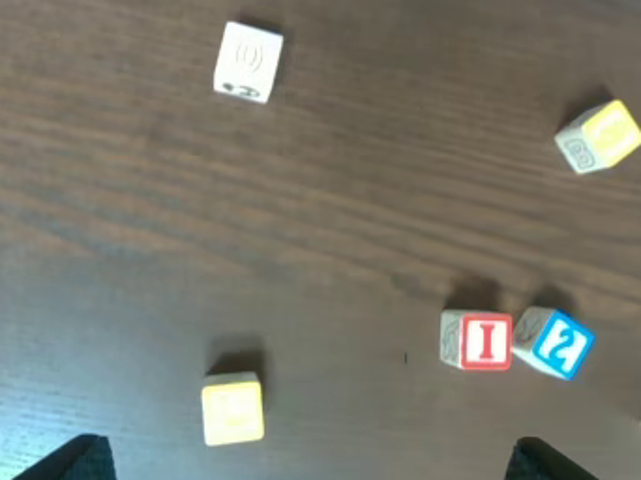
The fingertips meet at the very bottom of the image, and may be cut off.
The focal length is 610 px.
Operator: The white cube is on the left or the right of the end effector?
Robot: Left.
Operator: would 100 mm of forward travel leave the gripper short of the white cube
Reply YES or NO.
Robot: YES
Operator: Which direction, up or down in its own view, must the hand go to point right at the white cube?
Robot: Nudge it up.
